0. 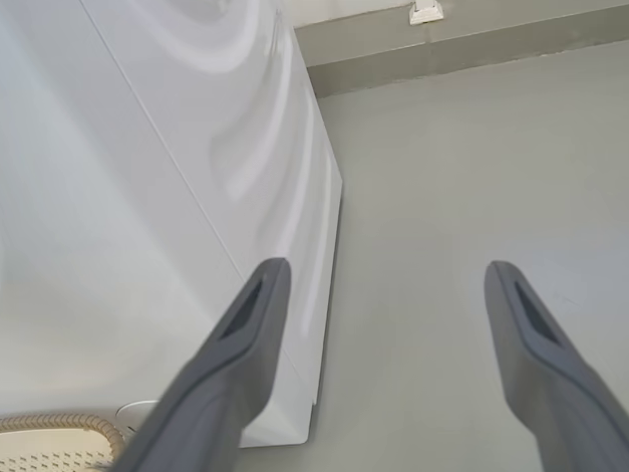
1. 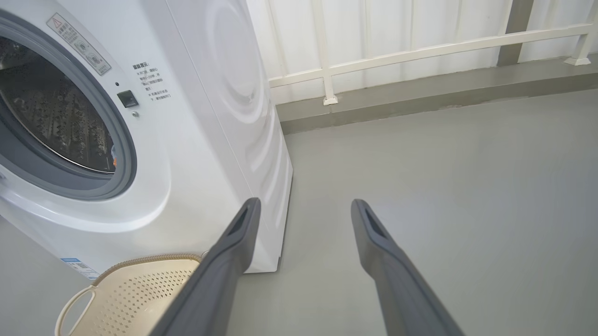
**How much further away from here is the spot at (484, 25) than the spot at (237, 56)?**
~0.450 m

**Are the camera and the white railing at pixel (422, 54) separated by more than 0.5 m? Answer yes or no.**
yes

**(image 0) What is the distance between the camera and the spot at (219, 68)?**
~0.397 m

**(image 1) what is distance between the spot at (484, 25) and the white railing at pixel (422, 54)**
~0.261 m

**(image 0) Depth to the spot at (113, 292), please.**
~0.340 m

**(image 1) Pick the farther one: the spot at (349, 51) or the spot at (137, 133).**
the spot at (349, 51)

